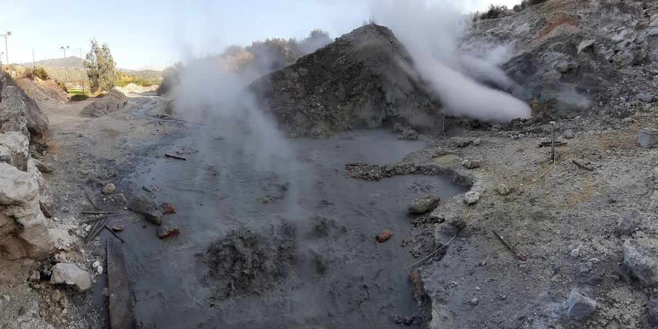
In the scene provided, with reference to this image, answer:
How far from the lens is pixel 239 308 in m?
5.05

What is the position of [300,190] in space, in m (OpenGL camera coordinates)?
(-0.59, -0.54, -7.99)

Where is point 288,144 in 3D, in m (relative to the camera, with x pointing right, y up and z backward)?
(-1.21, 0.60, -11.40)

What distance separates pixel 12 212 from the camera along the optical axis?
4.26 meters

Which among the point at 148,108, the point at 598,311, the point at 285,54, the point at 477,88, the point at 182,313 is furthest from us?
the point at 285,54

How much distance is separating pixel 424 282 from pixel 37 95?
2065 cm

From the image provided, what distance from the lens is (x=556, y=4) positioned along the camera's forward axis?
15.8 metres

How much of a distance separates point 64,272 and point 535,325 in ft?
18.2

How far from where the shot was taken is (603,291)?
164 inches

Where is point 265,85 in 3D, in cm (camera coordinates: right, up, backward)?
(-239, 296, -1434)

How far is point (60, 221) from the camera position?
5760 mm

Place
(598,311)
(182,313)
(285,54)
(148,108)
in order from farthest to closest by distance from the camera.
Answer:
1. (285,54)
2. (148,108)
3. (182,313)
4. (598,311)

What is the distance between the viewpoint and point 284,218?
22.2 ft

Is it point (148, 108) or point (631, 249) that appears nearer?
point (631, 249)

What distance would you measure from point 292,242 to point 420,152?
213 inches

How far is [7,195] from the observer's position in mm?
4087

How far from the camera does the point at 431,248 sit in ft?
20.5

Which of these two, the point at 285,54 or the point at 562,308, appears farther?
the point at 285,54

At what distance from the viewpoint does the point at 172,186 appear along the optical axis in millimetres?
7908

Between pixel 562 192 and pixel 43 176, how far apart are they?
9.11 meters

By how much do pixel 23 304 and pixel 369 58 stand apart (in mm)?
12136

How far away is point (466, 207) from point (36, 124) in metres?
9.78

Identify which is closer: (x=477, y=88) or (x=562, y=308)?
(x=562, y=308)
